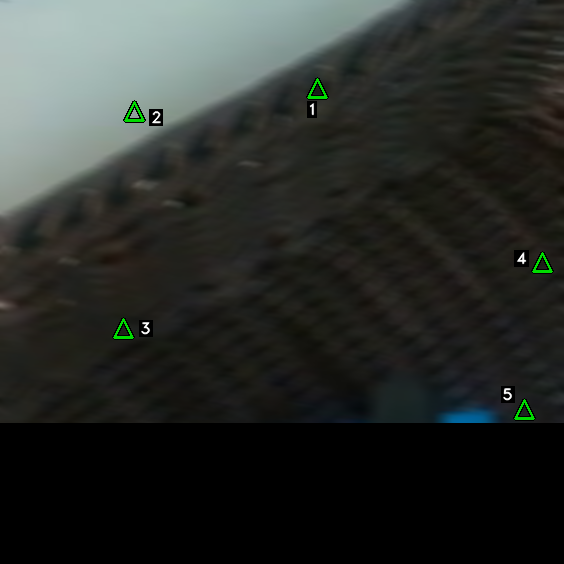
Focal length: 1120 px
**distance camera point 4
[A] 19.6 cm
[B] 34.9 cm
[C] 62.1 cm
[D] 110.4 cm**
[B] 34.9 cm

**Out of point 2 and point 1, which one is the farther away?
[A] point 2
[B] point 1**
[A] point 2

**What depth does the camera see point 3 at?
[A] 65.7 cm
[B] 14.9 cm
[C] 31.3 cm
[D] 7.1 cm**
[C] 31.3 cm

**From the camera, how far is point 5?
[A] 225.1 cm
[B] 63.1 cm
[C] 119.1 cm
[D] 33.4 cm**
[D] 33.4 cm

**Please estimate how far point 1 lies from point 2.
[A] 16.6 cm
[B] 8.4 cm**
[B] 8.4 cm

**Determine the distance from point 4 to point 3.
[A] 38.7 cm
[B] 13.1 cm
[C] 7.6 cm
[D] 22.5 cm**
[B] 13.1 cm

